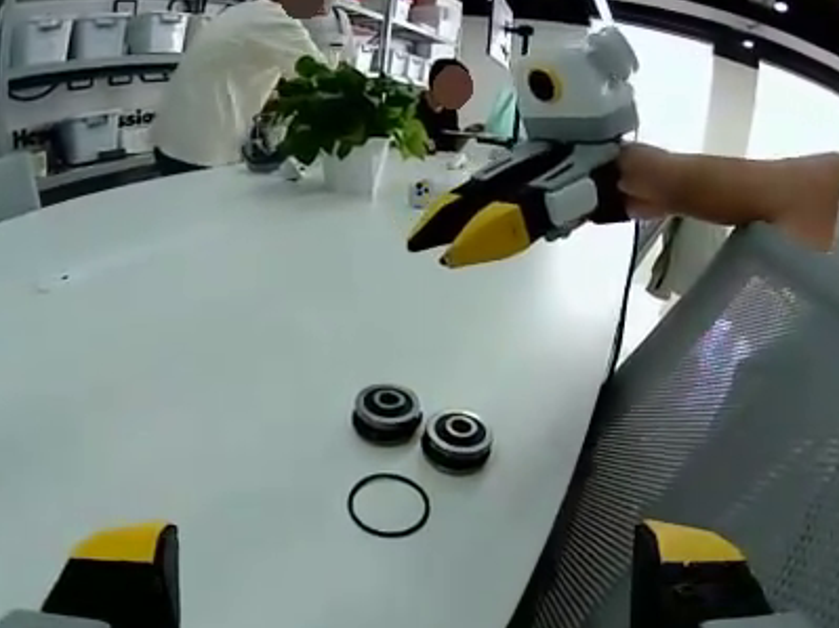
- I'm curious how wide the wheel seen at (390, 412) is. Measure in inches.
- 1.6 in
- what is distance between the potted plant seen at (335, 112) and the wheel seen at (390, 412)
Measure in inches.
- 29.5 in
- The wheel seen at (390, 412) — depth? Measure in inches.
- 10.6 in
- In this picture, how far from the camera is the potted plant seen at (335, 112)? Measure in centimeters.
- 81.2 cm
